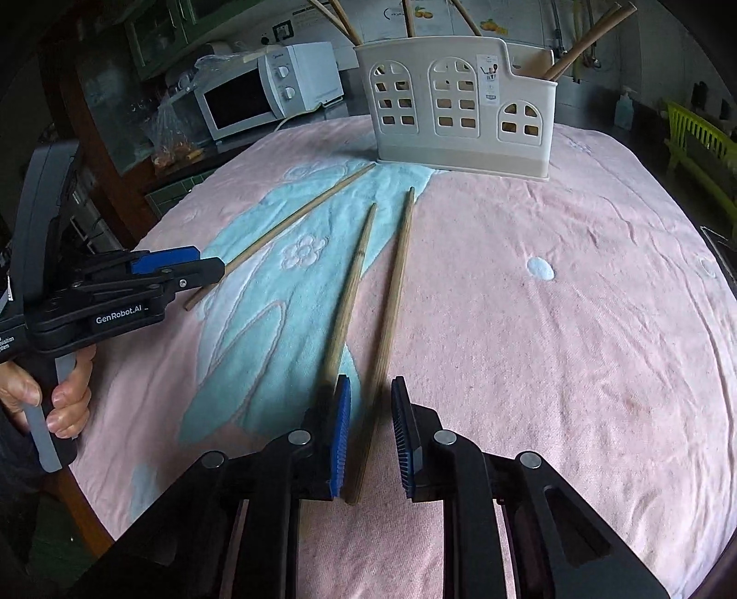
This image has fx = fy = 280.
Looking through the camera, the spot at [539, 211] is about 191 millimetres away.
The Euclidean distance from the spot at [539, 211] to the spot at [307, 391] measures 218 millimetres.
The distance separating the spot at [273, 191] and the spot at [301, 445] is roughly 298 millimetres.
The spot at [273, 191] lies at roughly 295 millimetres from the camera.
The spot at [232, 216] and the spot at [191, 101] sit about 1045 millimetres from each other.
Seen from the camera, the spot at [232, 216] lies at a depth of 280 millimetres.
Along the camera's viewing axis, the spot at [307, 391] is 138 millimetres out.
